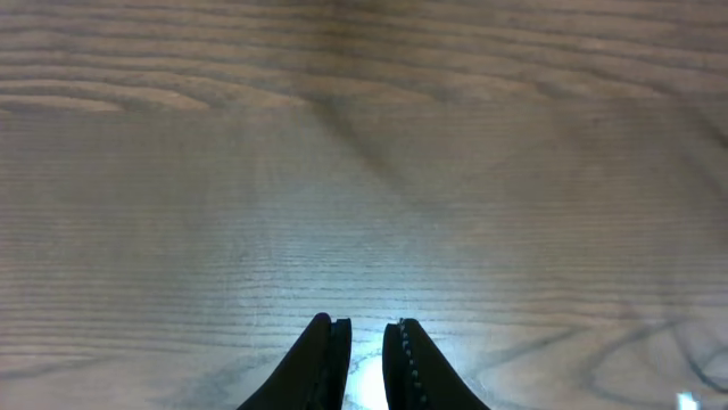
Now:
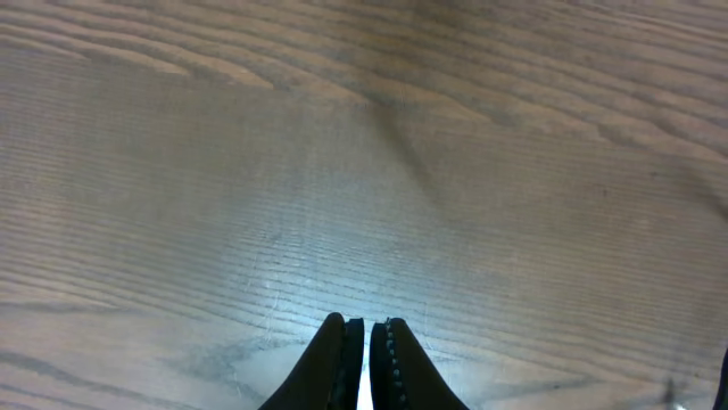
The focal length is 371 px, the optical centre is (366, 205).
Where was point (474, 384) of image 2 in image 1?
[467, 357]
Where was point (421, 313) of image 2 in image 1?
[402, 300]
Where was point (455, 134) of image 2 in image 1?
[399, 118]
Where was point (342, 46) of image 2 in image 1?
[269, 51]
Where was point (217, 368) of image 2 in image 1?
[211, 396]
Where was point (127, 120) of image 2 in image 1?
[65, 167]
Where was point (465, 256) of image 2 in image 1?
[433, 236]
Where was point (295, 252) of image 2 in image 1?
[264, 265]
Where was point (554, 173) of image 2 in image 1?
[502, 138]
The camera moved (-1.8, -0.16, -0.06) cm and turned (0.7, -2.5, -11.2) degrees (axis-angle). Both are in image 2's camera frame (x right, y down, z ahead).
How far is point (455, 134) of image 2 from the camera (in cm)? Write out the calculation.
In image 1: (399, 118)
Lens distortion: small
Corrected for the turn = (399, 118) rotated by (-0.7, 2.5, 11.2) degrees = (431, 132)
Shift in x = 431 - 455 = -24 px
Pixels from centre = 431 - 366 = 65 px
Depth = (focal length * move right - pixels from centre * move ahead) / shift = (371 * (-1.8) - 65 * (-0.06)) / (-24) = (-667.8 - (-3.9)) / (-24) = -663.9 / (-24) = 27.7 cm
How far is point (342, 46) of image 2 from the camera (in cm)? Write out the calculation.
In image 1: (269, 51)
Lens distortion: small
Corrected for the turn = (269, 51) rotated by (-0.7, 2.5, 11.2) degrees = (317, 43)
Shift in x = 317 - 342 = -25 px
Pixels from centre = 317 - 366 = -49 px
Depth = (focal length * move right - pixels from centre * move ahead) / shift = (371 * (-1.8) - (-49) * (-0.06)) / (-25) = (-667.8 - 2.94) / (-25) = -670.74 / (-25) = 26.8 cm
